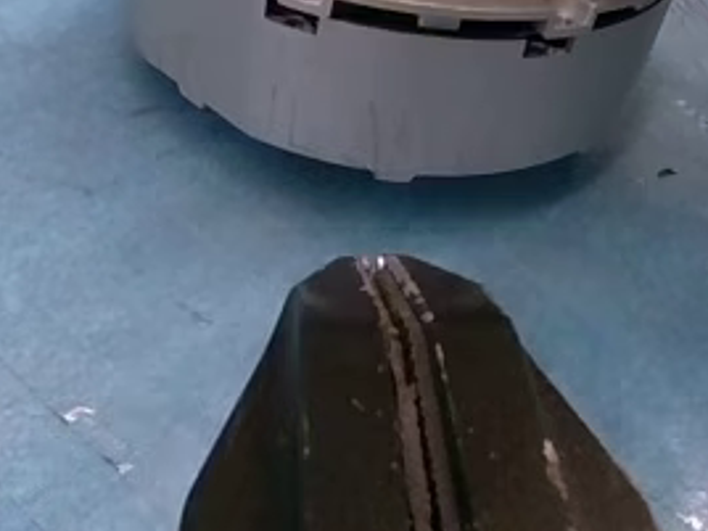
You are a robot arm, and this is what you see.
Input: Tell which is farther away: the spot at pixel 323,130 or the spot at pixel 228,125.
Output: the spot at pixel 228,125
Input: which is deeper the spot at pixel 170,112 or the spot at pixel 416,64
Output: the spot at pixel 170,112
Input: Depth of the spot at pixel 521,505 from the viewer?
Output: 0.067 meters
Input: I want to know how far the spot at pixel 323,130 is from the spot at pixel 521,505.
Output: 0.095 meters
